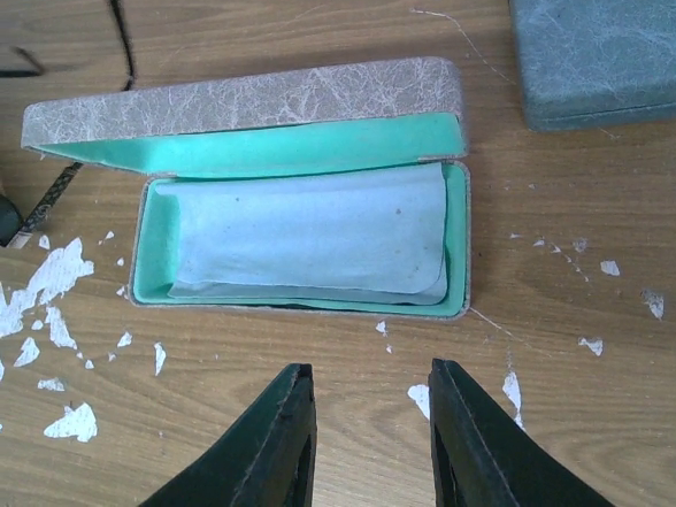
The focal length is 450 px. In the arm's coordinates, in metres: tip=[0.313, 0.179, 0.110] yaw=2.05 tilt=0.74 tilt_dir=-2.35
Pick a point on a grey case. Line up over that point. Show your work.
Grey case: at (619, 36)
Spot straight below the gripper: (436, 364)
Offset right in the picture ≈ 0.076 m
Offset up in the picture ≈ 0.115 m
Picture right, in the arm's axes = (cos(yaw), sin(yaw)) = (cos(2.05), sin(2.05)) = (-0.461, 0.887)
Picture up, in the arm's axes = (-sin(yaw), cos(yaw)) = (-0.887, -0.461)
Move = offset right × picture right + offset up × picture up = 0.076 × (-0.461, 0.887) + 0.115 × (-0.887, -0.461) = (-0.137, 0.014) m
Goal = tip + move = (0.313, 0.179) + (-0.137, 0.014) = (0.176, 0.193) m
Distance to move = √((-0.137)² + 0.014²) = 0.138 m
Lined up to begin with (within 0.02 m)? 0.138 ≥ 0.02, so no
